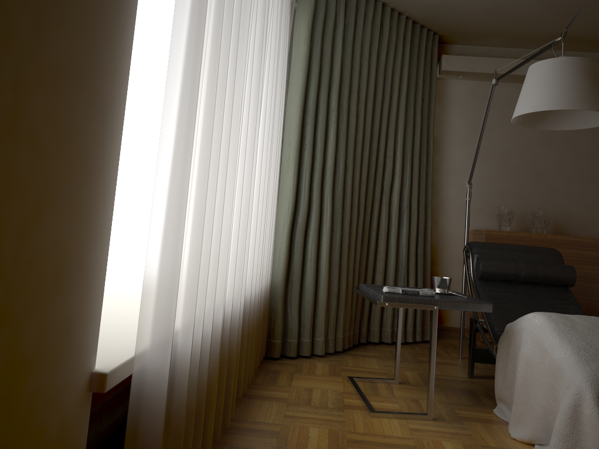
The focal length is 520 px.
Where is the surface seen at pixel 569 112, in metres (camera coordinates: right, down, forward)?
(1.40, -0.58, 2.65)

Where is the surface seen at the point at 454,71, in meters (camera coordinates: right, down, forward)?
(1.26, -1.24, 4.12)

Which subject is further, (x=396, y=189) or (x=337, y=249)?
(x=396, y=189)

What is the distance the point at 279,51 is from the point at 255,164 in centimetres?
86

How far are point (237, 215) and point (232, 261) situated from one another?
17 centimetres

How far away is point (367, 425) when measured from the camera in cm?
222

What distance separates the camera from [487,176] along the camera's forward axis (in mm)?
4316

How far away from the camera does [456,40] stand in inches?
167

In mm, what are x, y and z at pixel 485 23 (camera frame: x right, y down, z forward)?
(1434, -1542, 3866)

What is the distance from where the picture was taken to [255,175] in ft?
7.58

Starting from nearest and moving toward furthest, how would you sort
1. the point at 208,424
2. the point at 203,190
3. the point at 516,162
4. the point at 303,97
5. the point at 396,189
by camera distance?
the point at 203,190 → the point at 208,424 → the point at 303,97 → the point at 396,189 → the point at 516,162

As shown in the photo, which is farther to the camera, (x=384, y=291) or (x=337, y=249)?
(x=337, y=249)

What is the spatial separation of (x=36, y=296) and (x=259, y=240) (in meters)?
1.64

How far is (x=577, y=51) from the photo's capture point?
4.27 metres

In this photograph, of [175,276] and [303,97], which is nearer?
[175,276]

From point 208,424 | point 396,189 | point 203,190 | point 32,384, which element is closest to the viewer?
point 32,384

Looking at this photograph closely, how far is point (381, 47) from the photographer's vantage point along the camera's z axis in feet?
12.1

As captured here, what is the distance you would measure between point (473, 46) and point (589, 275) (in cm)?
206

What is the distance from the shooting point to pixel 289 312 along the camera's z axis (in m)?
3.23

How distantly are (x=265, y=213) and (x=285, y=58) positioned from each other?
1.03 m

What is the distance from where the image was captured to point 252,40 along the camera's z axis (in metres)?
1.88

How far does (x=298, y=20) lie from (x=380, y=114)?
3.05 feet

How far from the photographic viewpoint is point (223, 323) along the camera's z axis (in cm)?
179
